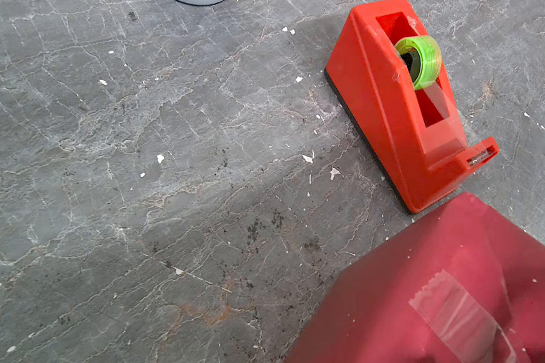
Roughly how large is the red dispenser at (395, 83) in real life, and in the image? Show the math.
Real size ≈ 14.8 cm
Opposite edges: (351, 10), (457, 185)
Apparent size = √((457 - 351)² + (185 - 10)²) = 205 px
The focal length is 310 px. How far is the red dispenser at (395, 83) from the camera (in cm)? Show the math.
Distance from the camera = focal length · real size / apparent size = 310 · 14.8 / 205 = 22.4 cm
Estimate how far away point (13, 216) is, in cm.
18.7
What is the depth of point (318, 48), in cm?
30.3
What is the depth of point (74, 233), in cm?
19.4
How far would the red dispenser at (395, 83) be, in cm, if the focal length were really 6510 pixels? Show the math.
Distance from the camera = focal length · real size / apparent size = 6510 · 14.8 / 205 = 470.0 cm
